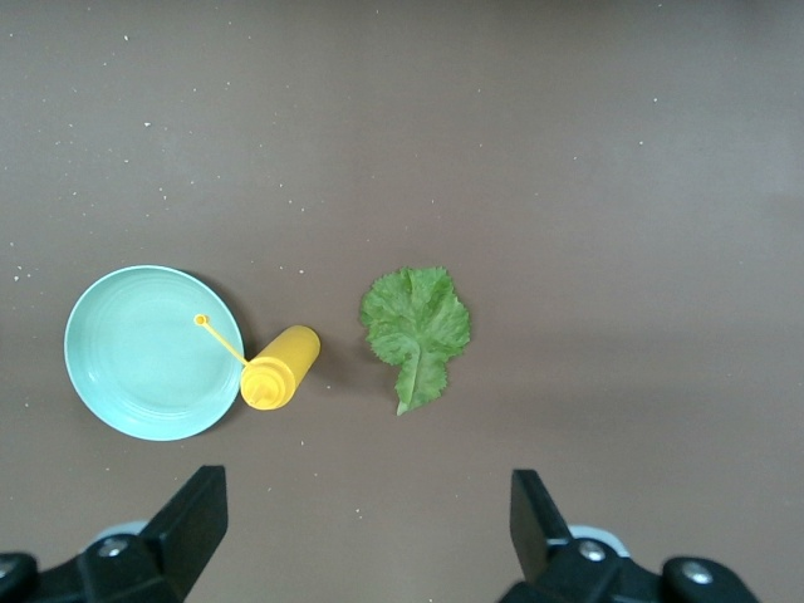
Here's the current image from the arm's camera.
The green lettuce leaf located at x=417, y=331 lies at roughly 53.9 cm from the camera.
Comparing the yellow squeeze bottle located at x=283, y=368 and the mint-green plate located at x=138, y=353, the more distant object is the mint-green plate.
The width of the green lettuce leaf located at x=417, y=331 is 11.1 cm.
